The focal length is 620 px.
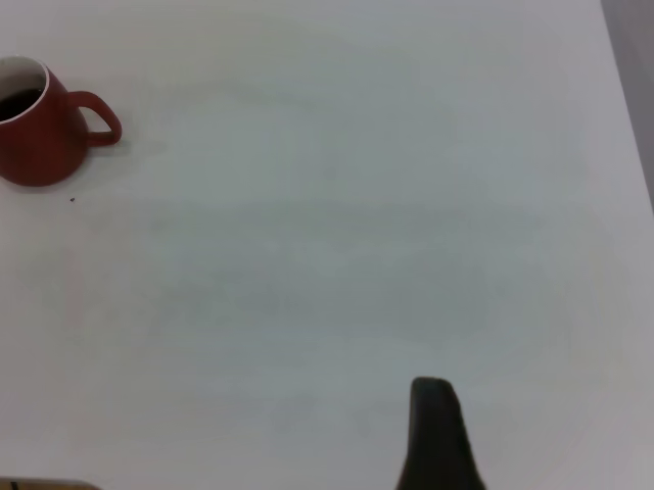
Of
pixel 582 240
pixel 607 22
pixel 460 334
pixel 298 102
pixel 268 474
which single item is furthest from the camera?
pixel 607 22

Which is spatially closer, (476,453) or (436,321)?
(476,453)

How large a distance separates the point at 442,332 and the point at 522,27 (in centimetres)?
37.4

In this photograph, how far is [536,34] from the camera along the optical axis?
67.3 centimetres

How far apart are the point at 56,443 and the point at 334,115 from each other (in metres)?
0.38

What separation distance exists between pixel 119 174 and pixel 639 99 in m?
0.53

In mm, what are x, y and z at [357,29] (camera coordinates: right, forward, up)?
(39, 678, 241)

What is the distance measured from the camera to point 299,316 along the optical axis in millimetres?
510

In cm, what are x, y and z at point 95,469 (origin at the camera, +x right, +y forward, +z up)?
(-16.2, 45.1, -15.8)

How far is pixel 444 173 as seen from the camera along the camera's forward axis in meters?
0.58

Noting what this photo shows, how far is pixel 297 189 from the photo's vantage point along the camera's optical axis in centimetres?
57.4

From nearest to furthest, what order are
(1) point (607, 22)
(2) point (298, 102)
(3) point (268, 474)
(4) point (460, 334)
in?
(3) point (268, 474)
(4) point (460, 334)
(2) point (298, 102)
(1) point (607, 22)

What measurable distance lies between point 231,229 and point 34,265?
0.17 meters

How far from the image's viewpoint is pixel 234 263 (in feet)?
1.75

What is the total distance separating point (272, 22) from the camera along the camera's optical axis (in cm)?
68.3

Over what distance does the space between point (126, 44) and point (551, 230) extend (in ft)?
1.55

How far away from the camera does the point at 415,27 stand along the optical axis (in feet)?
2.23

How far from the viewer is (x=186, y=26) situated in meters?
0.68

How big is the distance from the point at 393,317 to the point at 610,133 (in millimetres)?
293

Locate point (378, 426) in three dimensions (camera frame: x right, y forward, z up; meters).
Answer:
(0.043, 0.466, -0.132)

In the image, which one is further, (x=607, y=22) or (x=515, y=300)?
(x=607, y=22)

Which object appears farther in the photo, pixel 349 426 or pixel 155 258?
pixel 155 258

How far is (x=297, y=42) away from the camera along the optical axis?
26.32 inches
